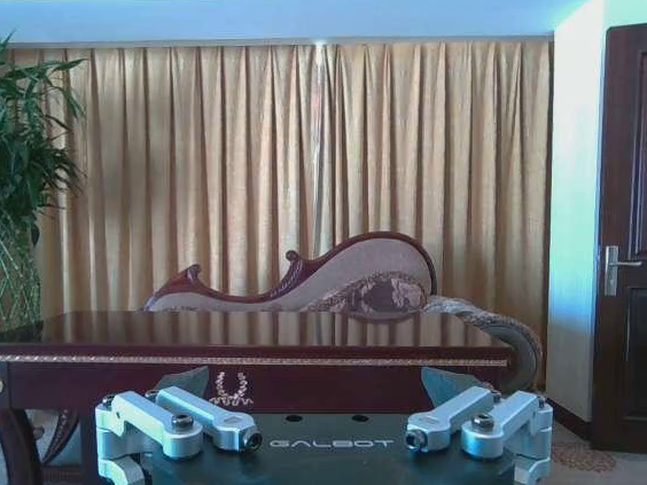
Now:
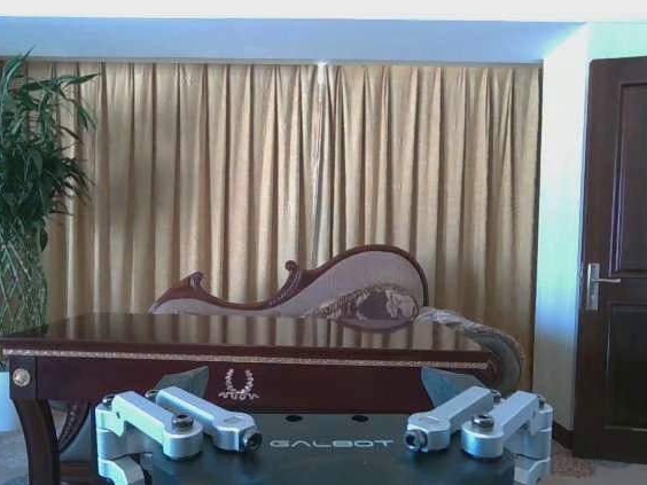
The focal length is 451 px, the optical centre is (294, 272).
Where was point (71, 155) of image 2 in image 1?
[61, 146]
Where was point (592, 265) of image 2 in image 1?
[610, 248]
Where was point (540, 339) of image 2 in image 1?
[554, 327]
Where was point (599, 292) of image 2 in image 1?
[618, 277]
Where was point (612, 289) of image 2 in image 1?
[632, 273]
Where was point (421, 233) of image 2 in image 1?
[427, 218]
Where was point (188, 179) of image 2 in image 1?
[184, 168]
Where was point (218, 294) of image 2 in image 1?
[217, 286]
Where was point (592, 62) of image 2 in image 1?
[609, 30]
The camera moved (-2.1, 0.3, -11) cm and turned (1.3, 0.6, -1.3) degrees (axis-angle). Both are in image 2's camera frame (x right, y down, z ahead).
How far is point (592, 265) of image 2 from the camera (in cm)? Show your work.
In image 1: (610, 248)
Lens distortion: small
Corrected for the turn = (610, 248) rotated by (-1.3, -0.6, 1.3) degrees = (603, 265)
Disparity in x = 603 - 592 = 11 px
Pixels from centre = 603 - 294 = 309 px
Depth = (focal length × move right - pixels from centre × move ahead) / disparity = (451 × (-2.1) - 309 × (-11)) / 11 = (-947.1 - (-3399)) / 11 = 2451.9 / 11 = 222.9 cm
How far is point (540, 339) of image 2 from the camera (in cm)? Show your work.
In image 1: (554, 327)
Lens distortion: small
Corrected for the turn = (554, 327) rotated by (-1.3, -0.6, 1.3) degrees = (547, 343)
Disparity in x = 547 - 540 = 7 px, too small to triangulate
Depth by eye ≈ 272.5 cm
